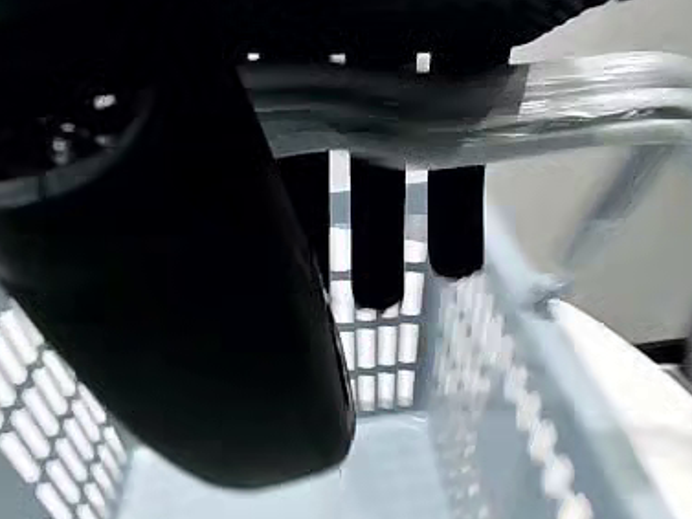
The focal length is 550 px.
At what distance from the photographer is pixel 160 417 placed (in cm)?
7.3

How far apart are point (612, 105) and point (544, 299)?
152mm

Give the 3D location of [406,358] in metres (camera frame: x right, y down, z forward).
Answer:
(0.043, 0.070, 0.404)

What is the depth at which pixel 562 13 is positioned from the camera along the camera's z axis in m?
0.068

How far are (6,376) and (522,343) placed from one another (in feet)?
0.807

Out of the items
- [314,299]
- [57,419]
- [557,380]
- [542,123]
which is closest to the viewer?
[314,299]

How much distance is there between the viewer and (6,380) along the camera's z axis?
273 mm

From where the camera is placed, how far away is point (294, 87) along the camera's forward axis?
0.274 ft

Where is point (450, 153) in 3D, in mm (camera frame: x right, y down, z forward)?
(18, -19, 96)

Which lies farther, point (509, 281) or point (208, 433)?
point (509, 281)

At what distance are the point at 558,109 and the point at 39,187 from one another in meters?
0.084

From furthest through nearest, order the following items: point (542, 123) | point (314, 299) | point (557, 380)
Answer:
point (557, 380)
point (542, 123)
point (314, 299)

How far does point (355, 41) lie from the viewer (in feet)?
0.244

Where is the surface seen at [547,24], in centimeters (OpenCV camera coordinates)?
(2.7, -3.2, 7.2)

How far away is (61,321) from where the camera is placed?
6.2cm

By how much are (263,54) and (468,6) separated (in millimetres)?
29

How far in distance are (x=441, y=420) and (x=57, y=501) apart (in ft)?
0.794

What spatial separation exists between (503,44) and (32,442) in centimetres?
30.5

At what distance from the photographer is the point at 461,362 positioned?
339 millimetres

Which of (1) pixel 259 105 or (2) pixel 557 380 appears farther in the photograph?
(2) pixel 557 380

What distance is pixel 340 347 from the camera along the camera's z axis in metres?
0.082

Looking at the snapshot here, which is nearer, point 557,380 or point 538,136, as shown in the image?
point 538,136

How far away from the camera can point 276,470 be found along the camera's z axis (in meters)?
0.083
